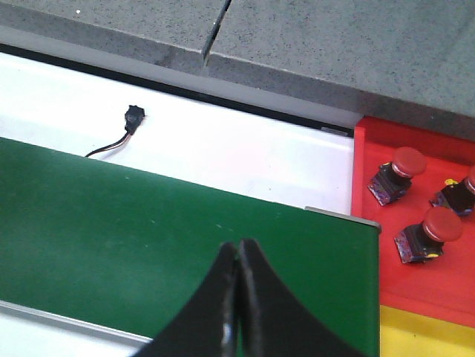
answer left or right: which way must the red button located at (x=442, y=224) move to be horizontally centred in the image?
left
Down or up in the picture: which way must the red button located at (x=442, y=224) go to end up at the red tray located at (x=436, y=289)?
down
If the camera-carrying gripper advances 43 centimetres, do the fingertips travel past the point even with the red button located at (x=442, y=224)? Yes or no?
yes
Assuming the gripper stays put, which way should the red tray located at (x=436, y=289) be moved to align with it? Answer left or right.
left
